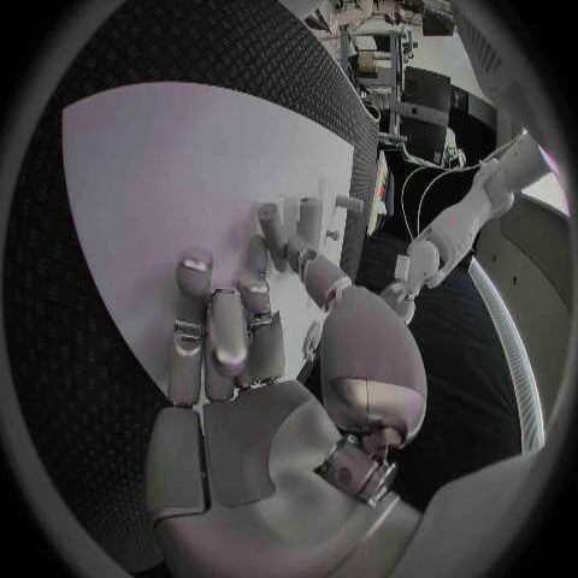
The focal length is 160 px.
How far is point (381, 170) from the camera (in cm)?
109.7
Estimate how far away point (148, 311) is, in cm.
7.2
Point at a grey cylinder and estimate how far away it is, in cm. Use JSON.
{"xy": [310, 210], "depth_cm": 13.8}
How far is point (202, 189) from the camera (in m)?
0.08
